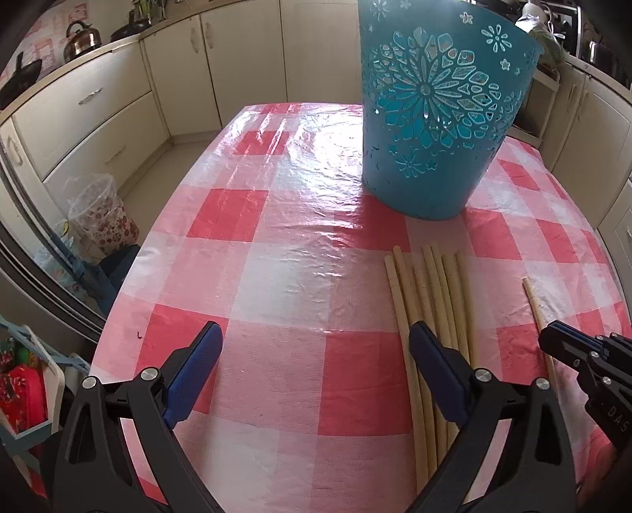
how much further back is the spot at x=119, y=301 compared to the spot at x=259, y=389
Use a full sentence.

The difference in camera distance, the spot at x=119, y=301 minus the spot at x=259, y=389, is 0.022m.

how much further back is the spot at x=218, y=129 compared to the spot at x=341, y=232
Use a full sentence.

The difference in camera distance, the spot at x=218, y=129 minus the spot at x=341, y=232, is 0.934m.

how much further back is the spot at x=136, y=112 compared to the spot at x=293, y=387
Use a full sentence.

The difference in camera distance, the spot at x=136, y=112 minus the spot at x=293, y=387, is 0.705m.

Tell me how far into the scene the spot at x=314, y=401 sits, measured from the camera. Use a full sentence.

From the lens, the spot at x=314, y=401 is about 0.104m away.

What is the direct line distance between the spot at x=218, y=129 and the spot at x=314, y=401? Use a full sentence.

In the real scene, the spot at x=218, y=129 and the spot at x=314, y=401 are separated by 1.350m, point to point.

